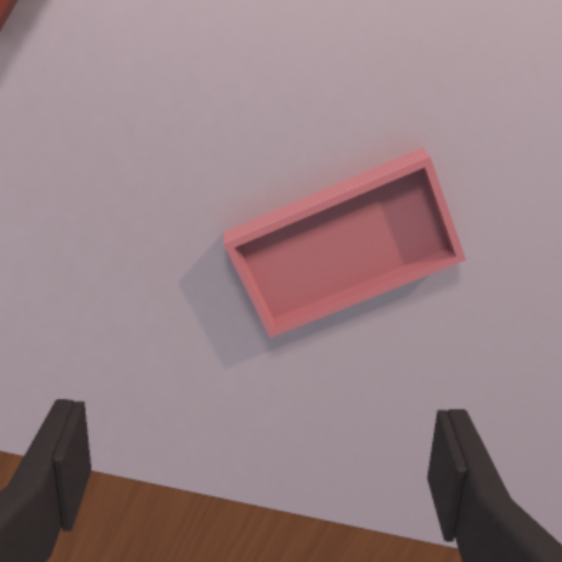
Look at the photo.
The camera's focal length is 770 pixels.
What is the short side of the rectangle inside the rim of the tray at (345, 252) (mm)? 32 mm
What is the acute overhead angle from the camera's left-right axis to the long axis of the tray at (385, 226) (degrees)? 23 deg
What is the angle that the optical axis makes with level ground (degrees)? 65 deg
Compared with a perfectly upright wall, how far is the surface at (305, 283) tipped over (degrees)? 90 deg
